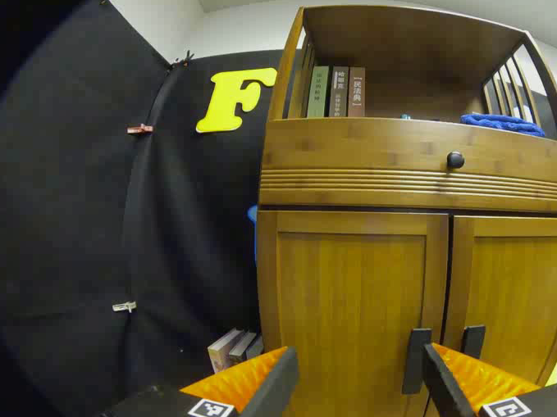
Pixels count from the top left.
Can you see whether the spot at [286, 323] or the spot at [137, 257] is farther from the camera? spot at [137, 257]
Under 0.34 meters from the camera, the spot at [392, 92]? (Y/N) N
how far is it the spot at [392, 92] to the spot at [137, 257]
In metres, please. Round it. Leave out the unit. 1.10
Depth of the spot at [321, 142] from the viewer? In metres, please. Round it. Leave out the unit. 0.38
